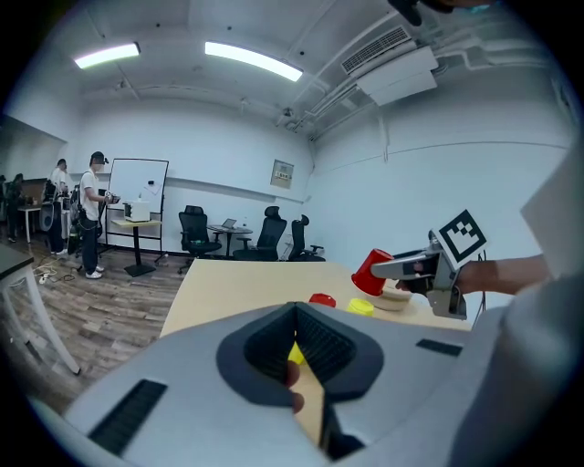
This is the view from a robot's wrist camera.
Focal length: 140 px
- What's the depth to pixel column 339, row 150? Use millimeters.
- Depth: 2245mm.
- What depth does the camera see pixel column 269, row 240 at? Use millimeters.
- Around 2030mm.
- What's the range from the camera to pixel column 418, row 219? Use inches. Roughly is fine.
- Estimated at 46in.
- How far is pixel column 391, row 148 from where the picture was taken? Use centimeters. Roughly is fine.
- It's roughly 140cm from the lens.
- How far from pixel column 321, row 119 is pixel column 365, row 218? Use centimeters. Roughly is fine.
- My estimate is 228cm.
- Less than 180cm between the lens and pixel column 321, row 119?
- no
